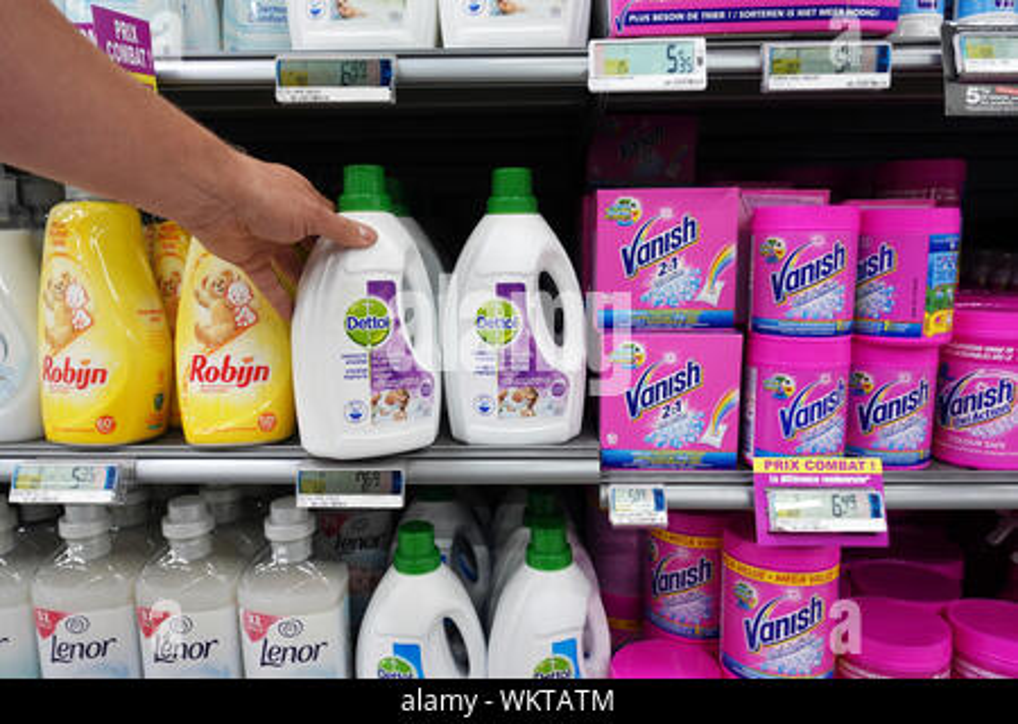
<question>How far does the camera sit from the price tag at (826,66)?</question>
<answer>0.783 m</answer>
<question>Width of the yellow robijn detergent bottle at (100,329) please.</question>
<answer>0.129 m</answer>
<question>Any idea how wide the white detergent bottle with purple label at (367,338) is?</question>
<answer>0.141 m</answer>
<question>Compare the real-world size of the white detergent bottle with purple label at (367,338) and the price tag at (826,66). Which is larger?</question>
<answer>the white detergent bottle with purple label</answer>
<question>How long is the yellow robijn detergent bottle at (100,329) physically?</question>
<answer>0.247 m</answer>
